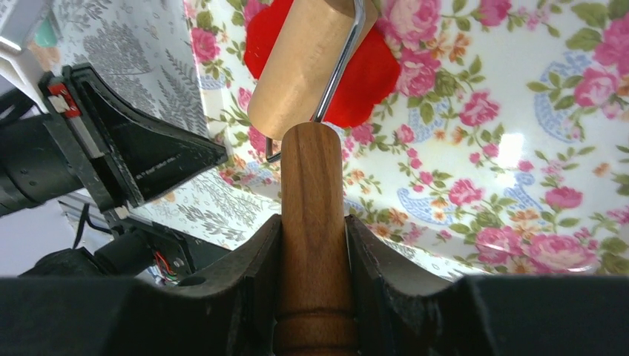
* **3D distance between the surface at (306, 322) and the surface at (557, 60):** 16.1 centimetres
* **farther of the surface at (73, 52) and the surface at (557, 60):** the surface at (73, 52)
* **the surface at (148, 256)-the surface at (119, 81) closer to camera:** the surface at (119, 81)
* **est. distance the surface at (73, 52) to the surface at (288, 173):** 37.6 centimetres
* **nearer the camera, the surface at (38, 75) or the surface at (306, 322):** the surface at (306, 322)
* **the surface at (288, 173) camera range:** 13.1 centimetres
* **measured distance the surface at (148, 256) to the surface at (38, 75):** 33.8 centimetres
